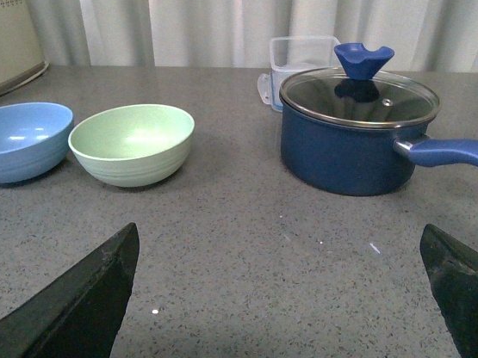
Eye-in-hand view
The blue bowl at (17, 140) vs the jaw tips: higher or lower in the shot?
higher
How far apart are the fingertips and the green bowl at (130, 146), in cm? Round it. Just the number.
36
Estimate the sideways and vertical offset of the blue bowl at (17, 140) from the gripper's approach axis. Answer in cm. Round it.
left by 30 and down by 13
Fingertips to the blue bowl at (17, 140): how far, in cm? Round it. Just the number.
44
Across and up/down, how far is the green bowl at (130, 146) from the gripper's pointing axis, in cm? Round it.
left by 15 and down by 13
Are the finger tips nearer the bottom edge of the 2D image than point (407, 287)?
no
